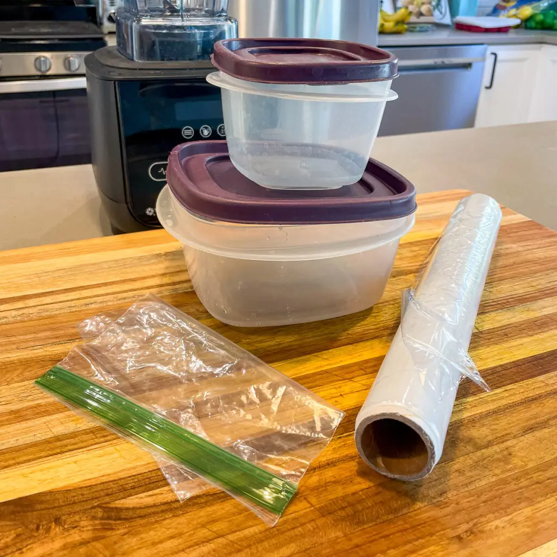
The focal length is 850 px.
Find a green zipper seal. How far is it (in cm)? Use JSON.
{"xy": [171, 441], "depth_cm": 48.5}
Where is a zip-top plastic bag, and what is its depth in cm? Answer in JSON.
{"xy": [198, 404], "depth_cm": 51.1}
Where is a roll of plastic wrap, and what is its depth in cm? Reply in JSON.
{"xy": [431, 349], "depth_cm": 50.5}
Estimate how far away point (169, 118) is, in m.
0.67
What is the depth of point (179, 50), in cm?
67.5
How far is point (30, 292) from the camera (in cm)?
61.3
